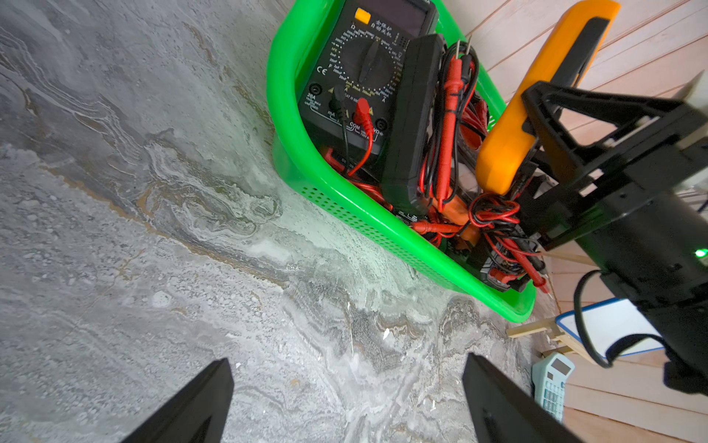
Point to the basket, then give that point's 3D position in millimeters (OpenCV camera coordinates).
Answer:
(344, 199), at (-2, -15, 151)

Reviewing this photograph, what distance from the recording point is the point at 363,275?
27.2 cm

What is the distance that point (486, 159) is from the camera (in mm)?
201

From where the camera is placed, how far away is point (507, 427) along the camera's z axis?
7.1 centimetres

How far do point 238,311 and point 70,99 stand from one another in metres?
0.166

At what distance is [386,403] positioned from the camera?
0.264 m

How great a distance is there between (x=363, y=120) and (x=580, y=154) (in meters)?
0.138

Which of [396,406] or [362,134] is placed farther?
[396,406]

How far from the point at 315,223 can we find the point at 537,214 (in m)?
0.190

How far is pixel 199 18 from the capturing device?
8.21 inches

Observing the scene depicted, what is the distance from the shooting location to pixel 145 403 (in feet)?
0.501

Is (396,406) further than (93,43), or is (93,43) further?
(396,406)

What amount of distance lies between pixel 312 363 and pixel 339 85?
0.214m

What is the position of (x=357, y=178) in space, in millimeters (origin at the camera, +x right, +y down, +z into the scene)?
(8, -37, 203)

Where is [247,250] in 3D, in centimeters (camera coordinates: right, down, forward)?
(-8.2, 1.8, 20.3)

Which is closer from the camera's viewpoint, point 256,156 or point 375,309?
point 256,156

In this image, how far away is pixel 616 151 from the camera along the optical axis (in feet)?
0.459

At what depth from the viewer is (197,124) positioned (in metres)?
0.195
